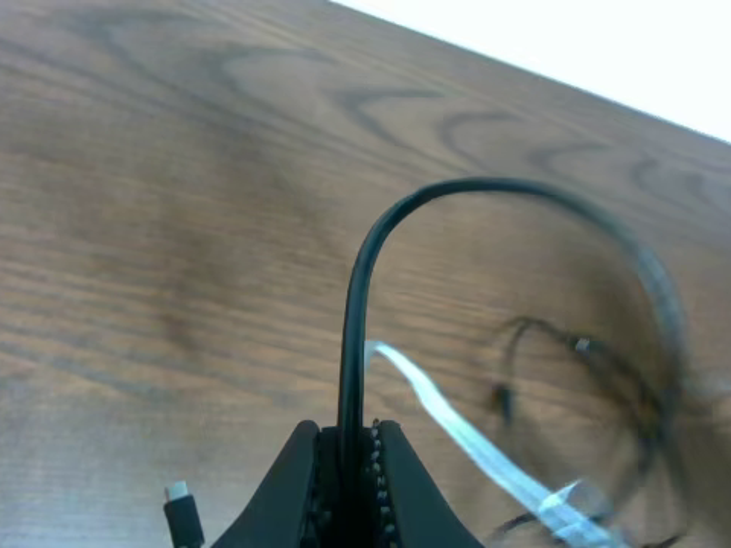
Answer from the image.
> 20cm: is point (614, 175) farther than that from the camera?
yes
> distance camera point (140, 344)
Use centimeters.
29.9
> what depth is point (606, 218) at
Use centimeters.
50.0
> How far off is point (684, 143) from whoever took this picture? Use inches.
23.2
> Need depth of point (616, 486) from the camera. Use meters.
0.414
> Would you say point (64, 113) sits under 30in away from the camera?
yes
